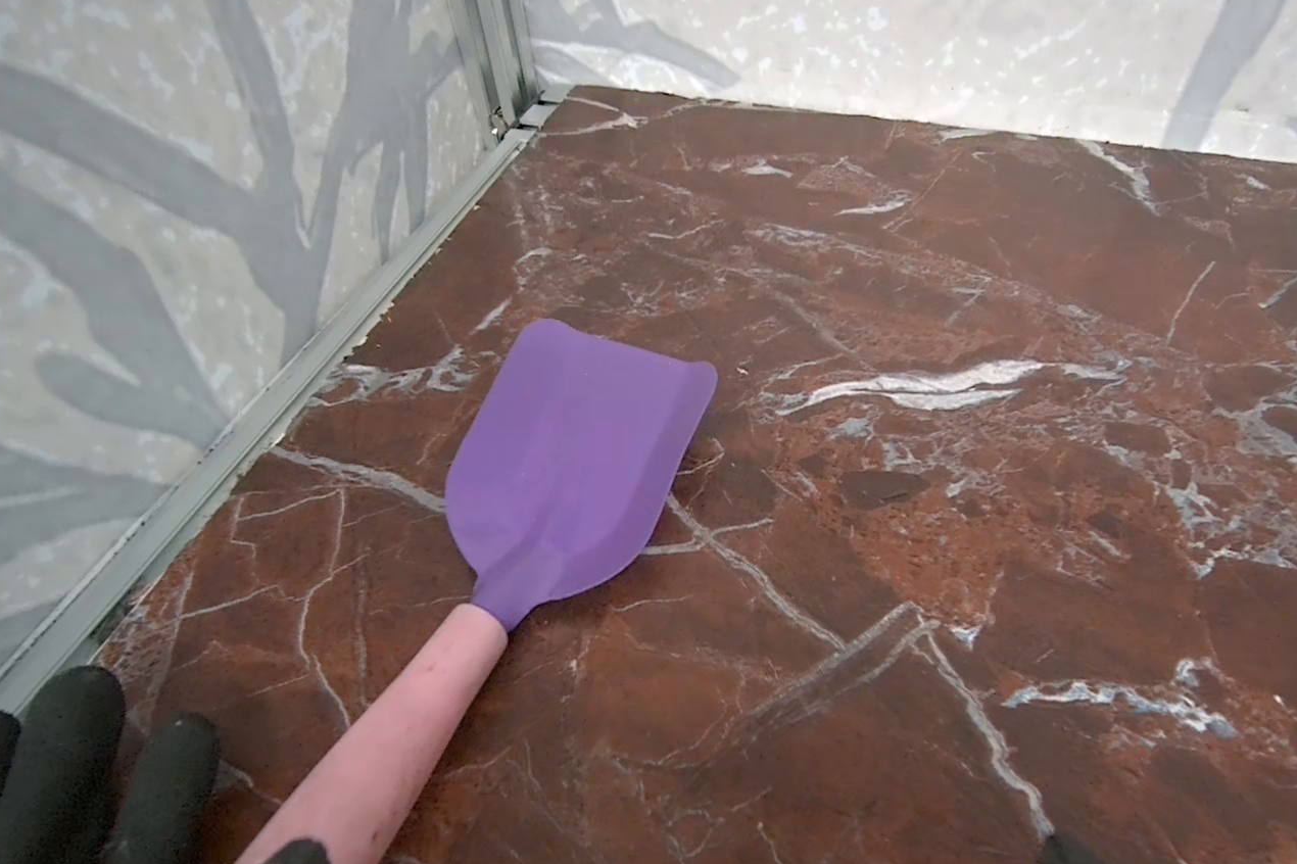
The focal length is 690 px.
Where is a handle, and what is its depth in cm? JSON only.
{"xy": [349, 807], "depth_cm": 14.8}
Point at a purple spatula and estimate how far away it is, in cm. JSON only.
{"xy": [574, 445], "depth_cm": 21.3}
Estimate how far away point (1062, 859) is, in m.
0.086
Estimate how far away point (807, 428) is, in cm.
23.7
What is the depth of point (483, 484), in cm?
20.8
